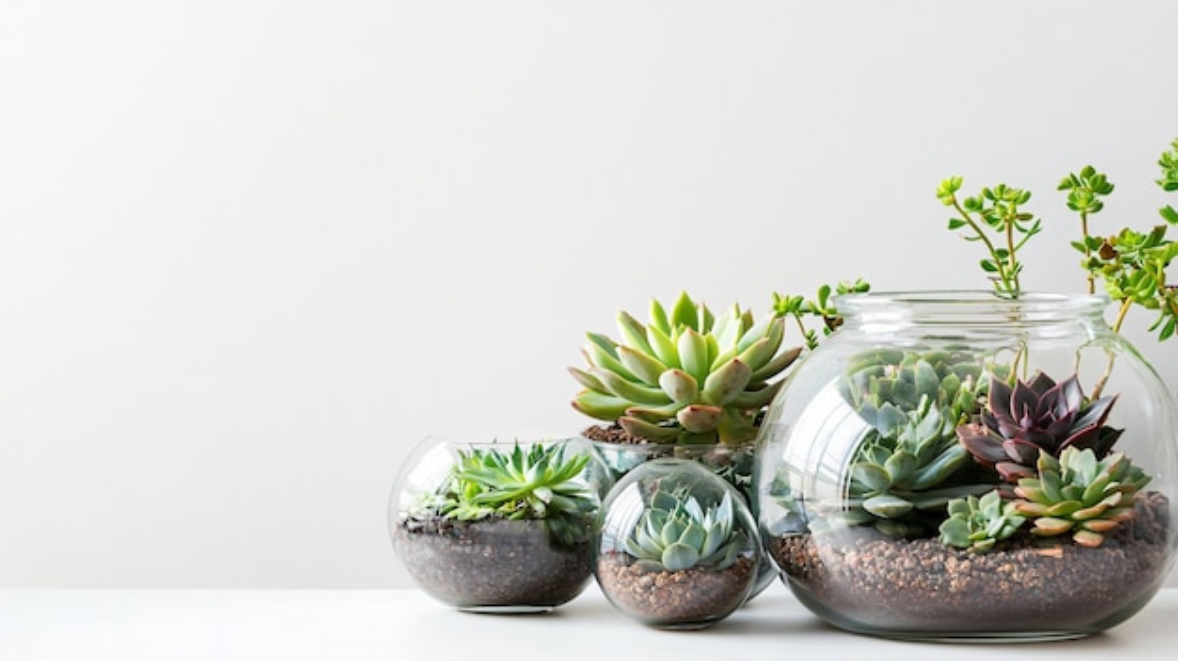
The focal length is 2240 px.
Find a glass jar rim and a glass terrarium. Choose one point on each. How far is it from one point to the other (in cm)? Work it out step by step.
Glass jar rim: pixel (970, 306), depth: about 140.2 cm
Glass terrarium: pixel (495, 522), depth: about 145.1 cm
Difference across the image: about 32.9 cm
Depth difference = 145.1 - 140.2 = 4.9 cm
Distance = sqrt(difference across the image^2 + depth difference^2) = sqrt(32.9^2 + 4.9^2) = 33.3 cm
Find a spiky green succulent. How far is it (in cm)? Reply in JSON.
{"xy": [685, 373], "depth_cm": 149.2}
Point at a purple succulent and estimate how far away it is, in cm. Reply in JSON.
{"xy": [1037, 424], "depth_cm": 135.0}
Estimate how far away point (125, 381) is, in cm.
184.1
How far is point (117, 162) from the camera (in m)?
1.83
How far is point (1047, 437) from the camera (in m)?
1.35
